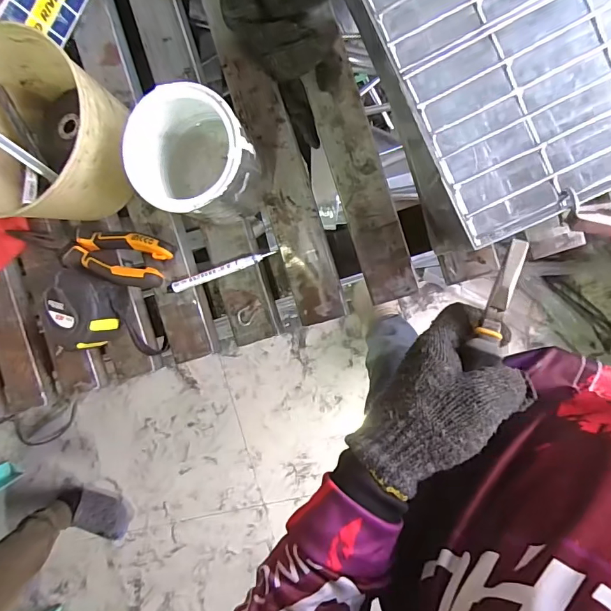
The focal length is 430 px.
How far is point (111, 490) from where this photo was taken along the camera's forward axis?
4.930ft

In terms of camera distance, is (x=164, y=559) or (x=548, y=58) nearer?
(x=548, y=58)

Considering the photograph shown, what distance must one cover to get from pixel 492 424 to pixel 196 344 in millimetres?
313

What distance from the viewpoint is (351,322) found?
131.8 cm

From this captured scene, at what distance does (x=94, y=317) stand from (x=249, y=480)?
110.9 centimetres

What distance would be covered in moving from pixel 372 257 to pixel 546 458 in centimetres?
22.9

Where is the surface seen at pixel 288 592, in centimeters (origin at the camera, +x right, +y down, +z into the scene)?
(-1.1, 17.9, 26.7)

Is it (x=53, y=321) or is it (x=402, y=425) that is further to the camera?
(x=53, y=321)

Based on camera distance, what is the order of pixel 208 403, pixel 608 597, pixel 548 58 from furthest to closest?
pixel 208 403 → pixel 548 58 → pixel 608 597

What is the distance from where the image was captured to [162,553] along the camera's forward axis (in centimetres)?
147.2

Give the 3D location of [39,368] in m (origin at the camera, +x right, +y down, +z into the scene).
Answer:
(-0.318, 0.075, 0.513)

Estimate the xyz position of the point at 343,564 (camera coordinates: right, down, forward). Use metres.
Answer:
(0.023, 0.158, 0.262)

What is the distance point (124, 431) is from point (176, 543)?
421 mm

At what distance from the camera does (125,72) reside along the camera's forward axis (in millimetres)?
460

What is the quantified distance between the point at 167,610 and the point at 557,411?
1.687m

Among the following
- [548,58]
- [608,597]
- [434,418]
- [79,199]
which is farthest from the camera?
[79,199]

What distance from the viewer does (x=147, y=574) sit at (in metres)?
1.496

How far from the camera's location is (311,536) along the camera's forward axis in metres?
0.272

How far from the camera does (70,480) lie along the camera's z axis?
1.515 m

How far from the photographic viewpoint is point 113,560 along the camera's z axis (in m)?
1.482

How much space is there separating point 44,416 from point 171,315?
4.635 feet

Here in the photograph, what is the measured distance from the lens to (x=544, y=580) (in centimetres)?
19.4

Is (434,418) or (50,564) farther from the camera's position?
(50,564)
